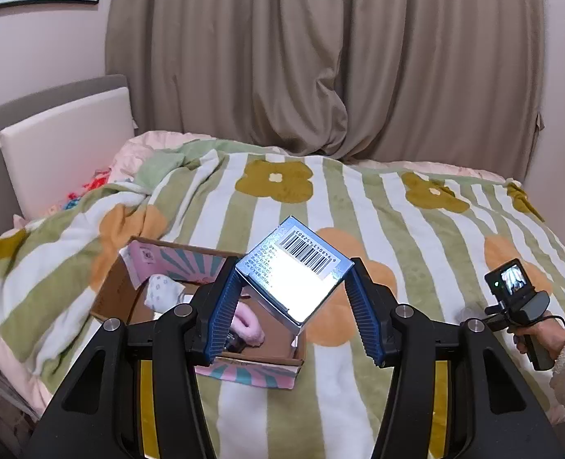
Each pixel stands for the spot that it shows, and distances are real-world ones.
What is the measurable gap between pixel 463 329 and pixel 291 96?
100.4 cm

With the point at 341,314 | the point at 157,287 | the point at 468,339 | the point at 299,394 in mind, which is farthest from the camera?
the point at 341,314

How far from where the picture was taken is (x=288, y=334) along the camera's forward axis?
39.2 centimetres

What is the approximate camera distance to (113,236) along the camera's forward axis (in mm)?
460

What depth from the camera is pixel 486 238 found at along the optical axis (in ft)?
1.664

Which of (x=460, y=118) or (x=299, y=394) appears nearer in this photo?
(x=299, y=394)

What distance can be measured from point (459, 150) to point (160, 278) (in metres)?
1.287

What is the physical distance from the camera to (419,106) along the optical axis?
2.982 feet

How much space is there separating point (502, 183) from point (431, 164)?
380 millimetres

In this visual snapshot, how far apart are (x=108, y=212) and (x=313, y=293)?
56.3 centimetres

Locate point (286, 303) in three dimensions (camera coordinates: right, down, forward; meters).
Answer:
(0.001, 0.028, 0.093)

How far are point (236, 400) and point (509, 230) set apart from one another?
0.869 meters

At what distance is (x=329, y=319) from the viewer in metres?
0.420

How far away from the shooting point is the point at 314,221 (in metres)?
0.637

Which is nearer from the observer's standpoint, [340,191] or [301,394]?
[301,394]

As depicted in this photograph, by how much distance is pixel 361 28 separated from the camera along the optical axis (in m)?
0.686

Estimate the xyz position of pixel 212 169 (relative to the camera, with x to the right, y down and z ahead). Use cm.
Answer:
(-24.0, -20.1, 81.8)

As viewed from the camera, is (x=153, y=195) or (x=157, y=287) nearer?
(x=157, y=287)

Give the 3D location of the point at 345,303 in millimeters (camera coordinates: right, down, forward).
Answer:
(114, 140, 447)

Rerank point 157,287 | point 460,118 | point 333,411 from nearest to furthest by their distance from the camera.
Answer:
point 333,411 < point 157,287 < point 460,118

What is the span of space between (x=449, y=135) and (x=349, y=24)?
684 mm

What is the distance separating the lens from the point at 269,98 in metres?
0.910

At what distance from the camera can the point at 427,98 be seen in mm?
876
